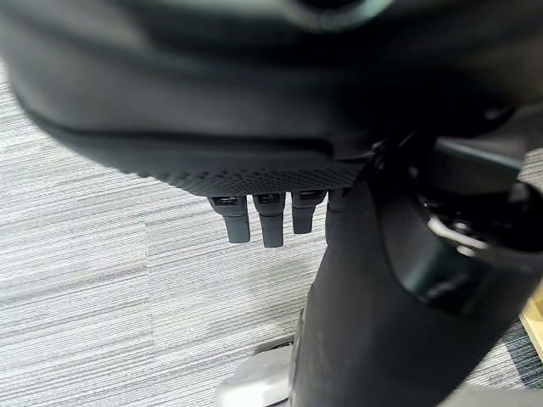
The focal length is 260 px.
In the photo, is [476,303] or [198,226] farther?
[198,226]

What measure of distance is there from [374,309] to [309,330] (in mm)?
41

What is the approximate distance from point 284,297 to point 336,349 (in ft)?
1.496

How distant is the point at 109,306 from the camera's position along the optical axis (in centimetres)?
50.7

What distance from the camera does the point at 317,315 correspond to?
0.088 m

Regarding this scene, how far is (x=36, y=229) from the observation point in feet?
1.756

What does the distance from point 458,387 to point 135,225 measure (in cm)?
59.4

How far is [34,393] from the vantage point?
475 mm

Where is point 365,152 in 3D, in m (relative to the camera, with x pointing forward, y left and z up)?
(0.068, -0.022, 0.016)

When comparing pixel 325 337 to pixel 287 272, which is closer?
pixel 325 337

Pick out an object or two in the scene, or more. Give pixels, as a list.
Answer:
- floor [101,280]

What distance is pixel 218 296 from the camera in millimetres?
513

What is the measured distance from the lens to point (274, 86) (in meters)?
0.052

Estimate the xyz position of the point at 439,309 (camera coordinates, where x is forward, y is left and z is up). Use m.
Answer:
(0.050, -0.030, -0.019)

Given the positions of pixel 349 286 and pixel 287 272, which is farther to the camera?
pixel 287 272

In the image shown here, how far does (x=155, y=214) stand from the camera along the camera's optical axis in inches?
21.42

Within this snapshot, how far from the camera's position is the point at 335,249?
0.077 metres
